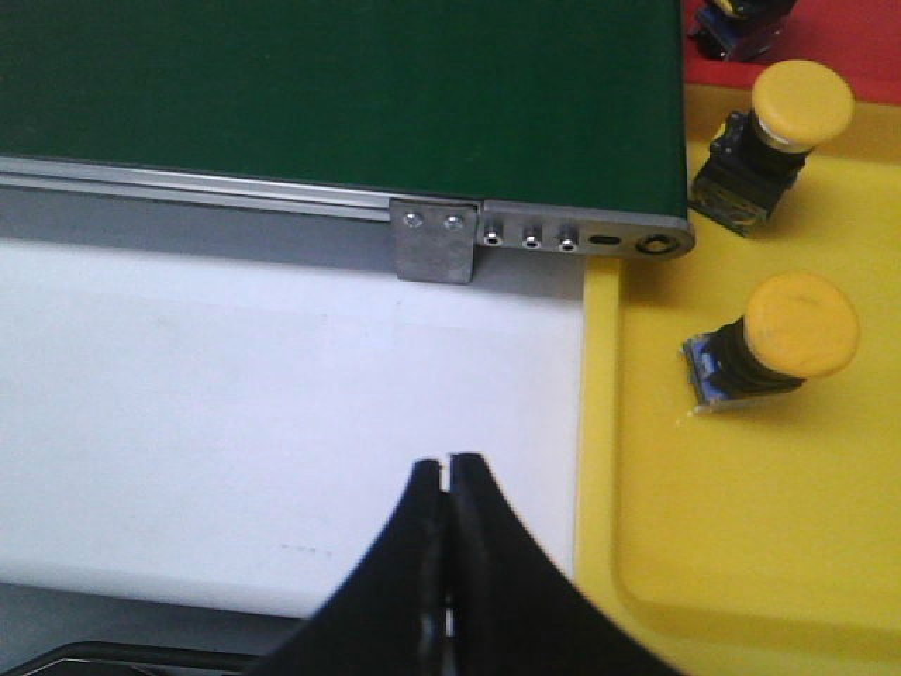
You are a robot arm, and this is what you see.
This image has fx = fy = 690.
Which side border of the image, right or left, has less space between it and the yellow button @ [803, 330]? right
Were the yellow button @ [803, 330] exchanged with an item placed at the very middle of the picture, in which direction, left or right, would the yellow button @ [803, 330] be carried? left
